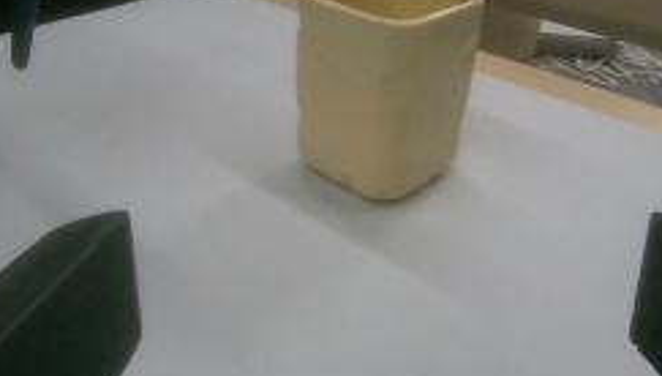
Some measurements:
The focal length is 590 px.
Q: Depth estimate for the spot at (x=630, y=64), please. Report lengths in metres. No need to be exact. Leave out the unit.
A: 2.32
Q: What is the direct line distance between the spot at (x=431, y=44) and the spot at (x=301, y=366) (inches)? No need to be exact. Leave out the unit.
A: 7
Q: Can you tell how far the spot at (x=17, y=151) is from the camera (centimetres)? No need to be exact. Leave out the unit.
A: 38
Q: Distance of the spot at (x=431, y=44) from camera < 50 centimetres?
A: Yes
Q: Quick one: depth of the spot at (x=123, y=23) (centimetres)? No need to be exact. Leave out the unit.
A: 57
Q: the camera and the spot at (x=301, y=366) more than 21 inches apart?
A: No
